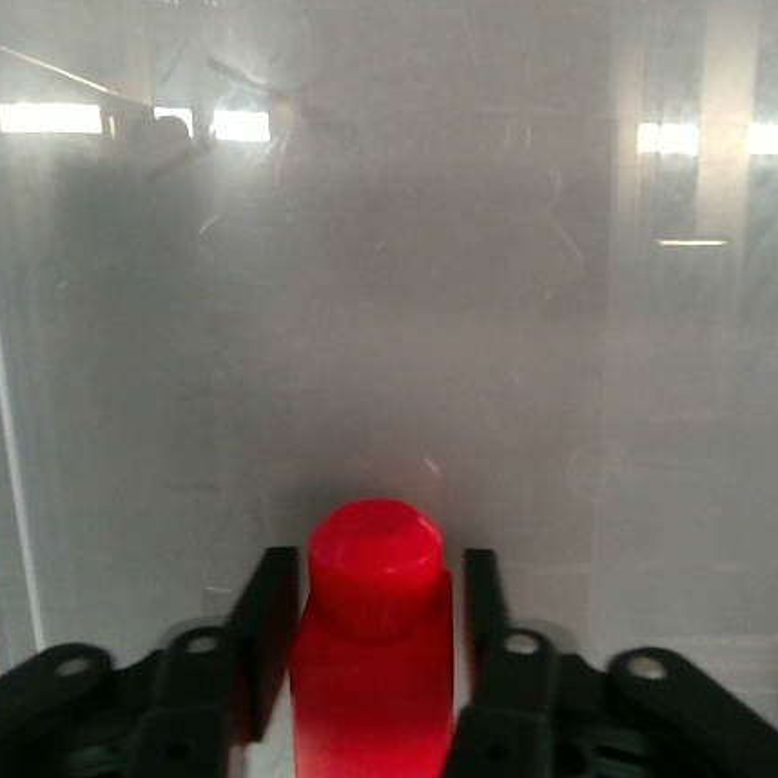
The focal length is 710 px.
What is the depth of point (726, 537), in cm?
15.9
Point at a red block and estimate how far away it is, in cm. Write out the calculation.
Location: (370, 668)
Opposite edges: (298, 638), (450, 638)
Apparent size = 450 - 298 = 152 px
Real size ≈ 2.9 cm
Depth = focal length · real size / apparent size = 710 · 2.9 / 152 = 13.5 cm
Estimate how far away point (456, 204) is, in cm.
14.3
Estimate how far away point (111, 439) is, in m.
0.158
